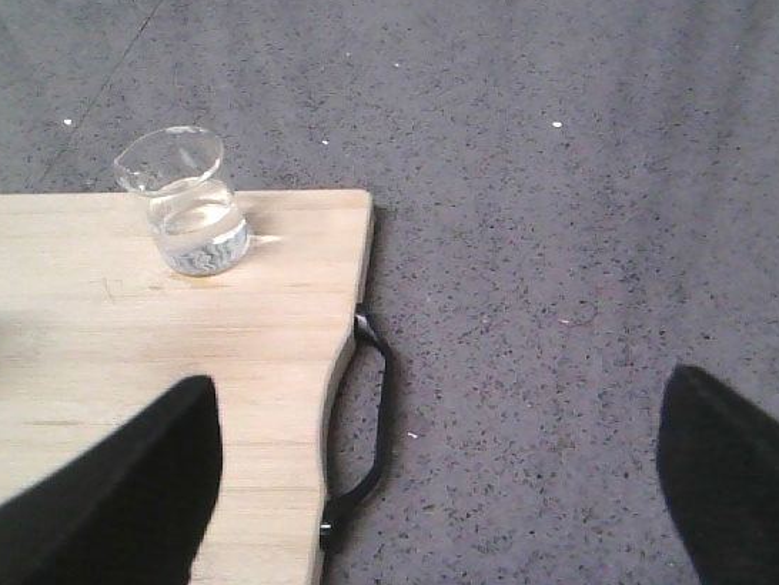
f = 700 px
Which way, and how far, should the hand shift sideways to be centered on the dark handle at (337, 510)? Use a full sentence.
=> In the left-right direction, the dark handle at (337, 510) is displaced from the claw by 42 millimeters left.
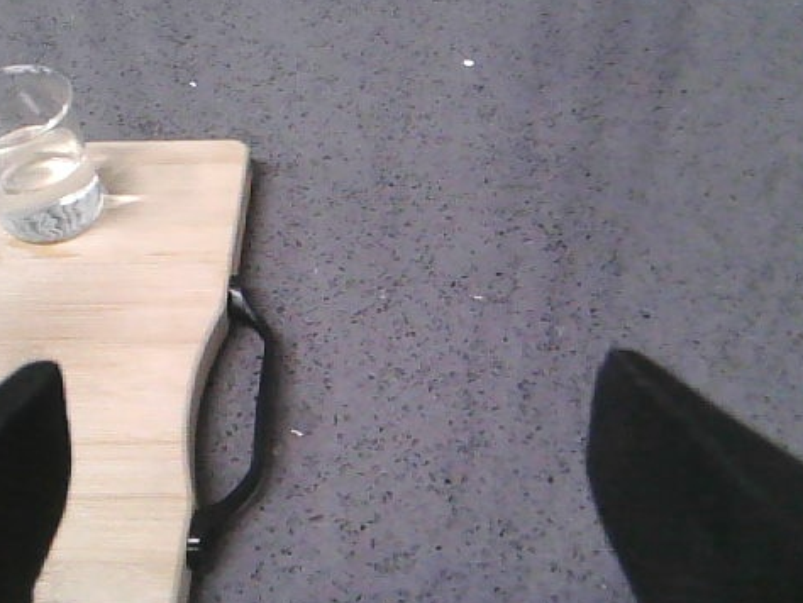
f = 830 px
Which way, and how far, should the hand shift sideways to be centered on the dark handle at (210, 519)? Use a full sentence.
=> In the left-right direction, the dark handle at (210, 519) is displaced from the claw by 41 millimeters left.
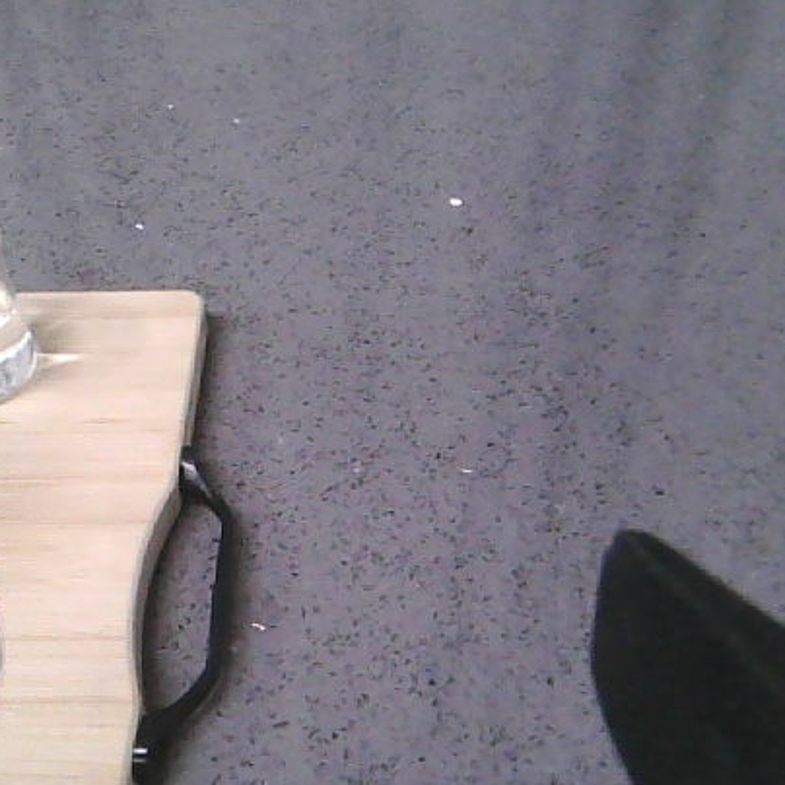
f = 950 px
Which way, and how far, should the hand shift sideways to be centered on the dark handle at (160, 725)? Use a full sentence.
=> In the left-right direction, the dark handle at (160, 725) is displaced from the claw by 41 millimeters left.
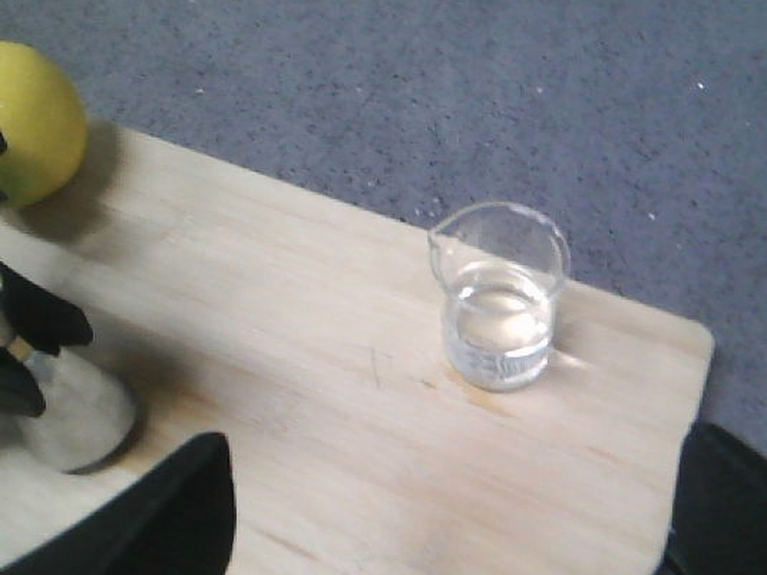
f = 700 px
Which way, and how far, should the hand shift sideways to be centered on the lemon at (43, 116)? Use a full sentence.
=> In the left-right direction, the lemon at (43, 116) is displaced from the claw by 181 millimeters left.
